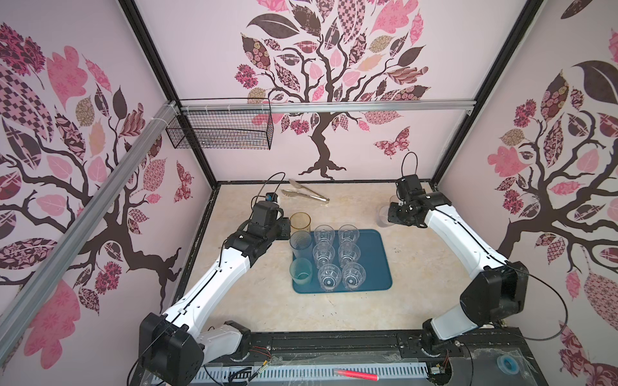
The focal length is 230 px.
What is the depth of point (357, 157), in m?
1.184
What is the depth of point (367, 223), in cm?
107.4
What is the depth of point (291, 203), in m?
1.156
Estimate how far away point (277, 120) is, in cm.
100.7
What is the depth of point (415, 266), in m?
0.944
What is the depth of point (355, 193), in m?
1.195
